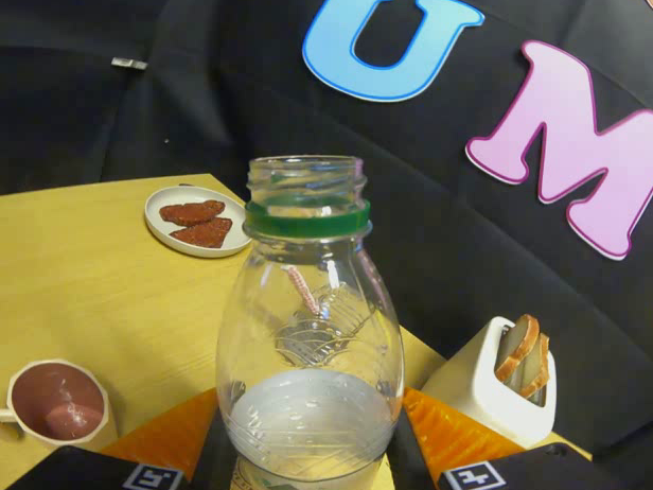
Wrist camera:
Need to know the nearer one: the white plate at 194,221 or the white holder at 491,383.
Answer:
the white holder
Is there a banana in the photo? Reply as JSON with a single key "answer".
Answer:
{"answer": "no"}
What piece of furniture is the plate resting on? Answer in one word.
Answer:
Table
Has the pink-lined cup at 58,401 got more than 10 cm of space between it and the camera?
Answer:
yep
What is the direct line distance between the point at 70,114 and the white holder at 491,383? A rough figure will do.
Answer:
109 cm
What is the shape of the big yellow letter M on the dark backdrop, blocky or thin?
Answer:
Blocky, but the M is pink.
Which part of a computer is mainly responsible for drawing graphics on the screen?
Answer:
The graphics card (GPU)
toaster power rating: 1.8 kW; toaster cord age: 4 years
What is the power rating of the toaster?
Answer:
The toaster's power rating is 1.8 kW.
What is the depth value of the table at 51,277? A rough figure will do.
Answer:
35 cm
